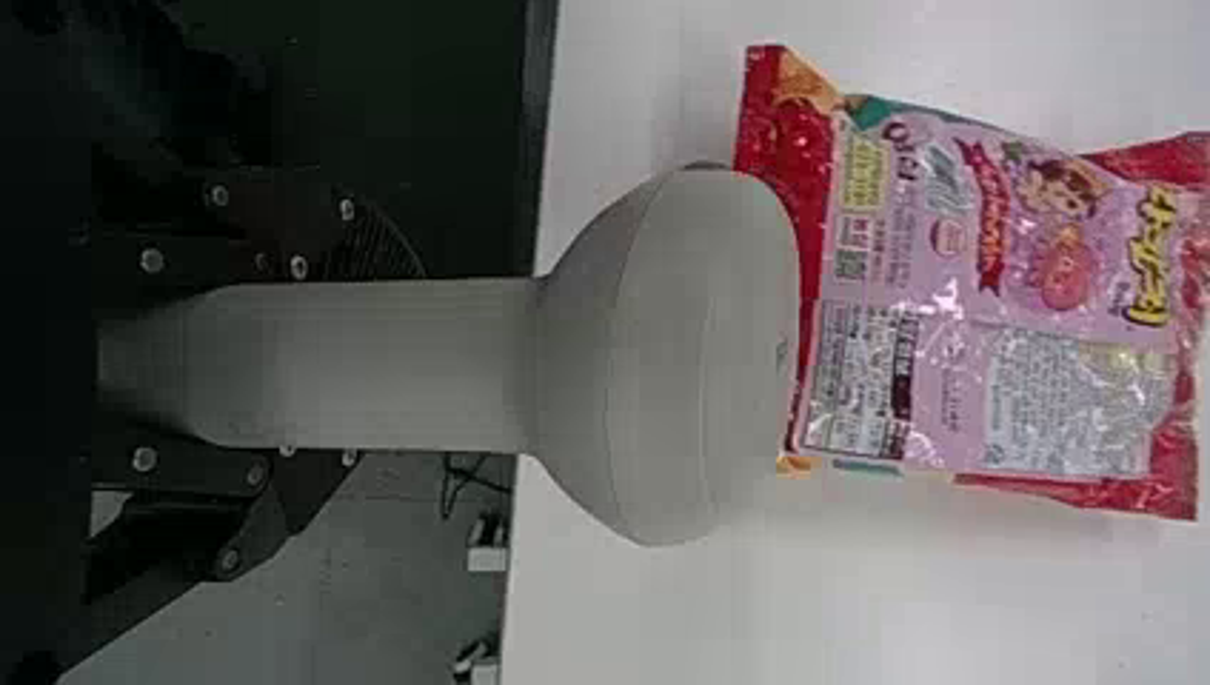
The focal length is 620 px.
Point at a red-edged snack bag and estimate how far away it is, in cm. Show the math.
Pixel: (1005, 258)
Edge pixels: (948, 472), (990, 126)
Span in pixels = sqrt((990 - 948)**2 + (472 - 126)**2) = 349 px
True span ~ 13.7 cm
Distance from the camera = focal length * true span / span in pixels = 620 * 13.7 / 349 = 24.3 cm
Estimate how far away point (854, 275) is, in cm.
22.7
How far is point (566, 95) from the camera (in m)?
0.275
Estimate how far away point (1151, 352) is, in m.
0.255
